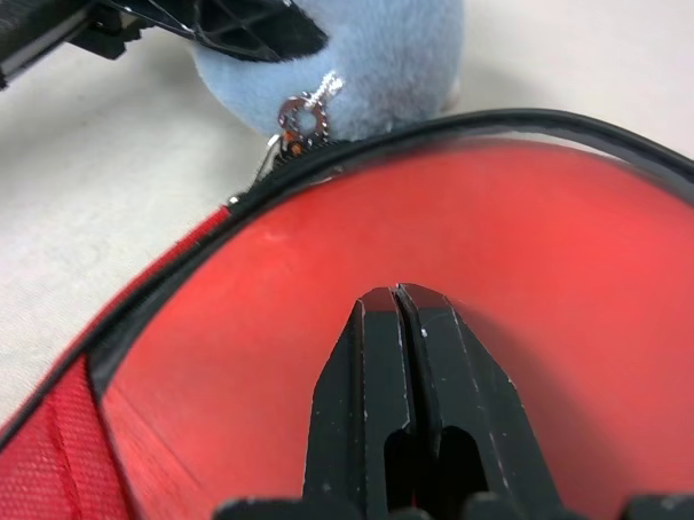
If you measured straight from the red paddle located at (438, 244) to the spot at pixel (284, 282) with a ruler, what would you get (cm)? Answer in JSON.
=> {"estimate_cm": 4.0}
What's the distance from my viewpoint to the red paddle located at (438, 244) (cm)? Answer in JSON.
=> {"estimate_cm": 11.6}
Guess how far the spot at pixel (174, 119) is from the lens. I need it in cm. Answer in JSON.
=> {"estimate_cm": 19.5}
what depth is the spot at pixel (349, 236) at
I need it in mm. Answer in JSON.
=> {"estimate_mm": 119}
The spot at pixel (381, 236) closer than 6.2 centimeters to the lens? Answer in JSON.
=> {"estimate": false}
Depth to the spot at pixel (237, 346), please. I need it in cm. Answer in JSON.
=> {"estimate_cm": 10.6}
